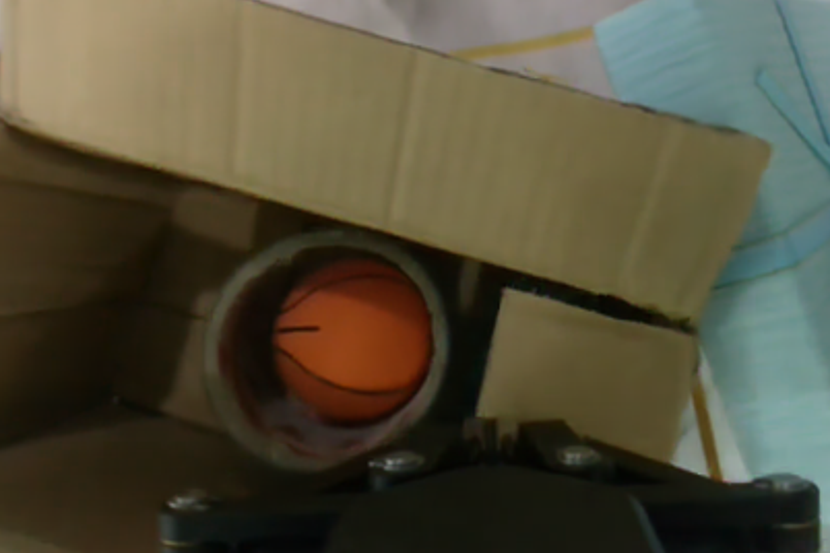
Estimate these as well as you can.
How far should the jaws open to grab the orange ball? Use a full sentence.
The orange ball is approximately 2 in in width.
Tell me how far into the scene the carton near 213,124 sits, measured from the camera. Use a full sentence.
From the lens, the carton near 213,124 is about 10 in away.
What's the camera's distance to the orange ball? Use a full sentence.
The depth of the orange ball is 13 in.
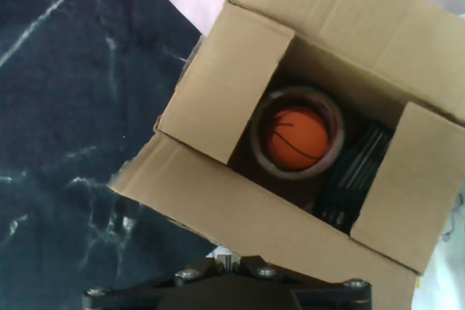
Tell me how far into the scene the orange ball sits, measured from the camera. Use a full sentence.
From the lens, the orange ball is about 14 in away.
What's the camera's distance to the carton? Use a full sentence.
The depth of the carton is 11 in.
